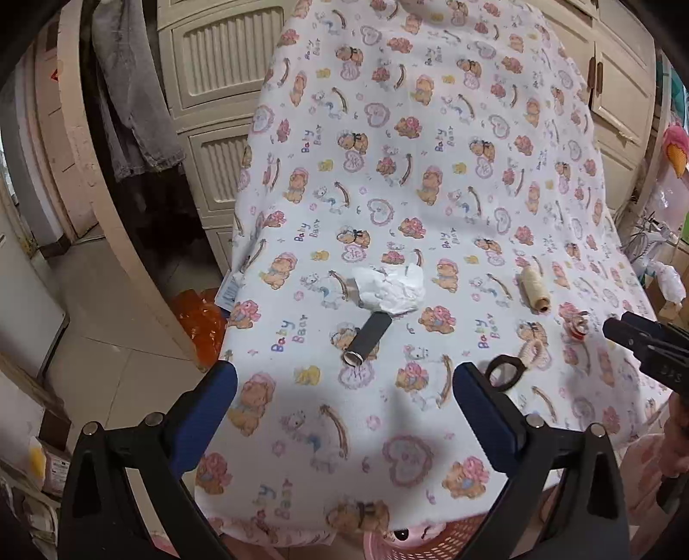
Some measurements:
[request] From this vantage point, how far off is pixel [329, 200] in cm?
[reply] 31.1 centimetres
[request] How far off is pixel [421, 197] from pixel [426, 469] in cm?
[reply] 28.3 centimetres
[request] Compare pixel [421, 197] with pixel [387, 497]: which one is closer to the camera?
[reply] Pixel [387, 497]
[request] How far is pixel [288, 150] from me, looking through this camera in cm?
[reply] 29.3 centimetres
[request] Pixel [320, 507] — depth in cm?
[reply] 11.6 centimetres
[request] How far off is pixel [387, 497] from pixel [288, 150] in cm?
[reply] 35.6 centimetres
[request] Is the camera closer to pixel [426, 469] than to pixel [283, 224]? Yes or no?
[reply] Yes
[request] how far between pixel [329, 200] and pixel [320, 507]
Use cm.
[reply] 30.7 centimetres
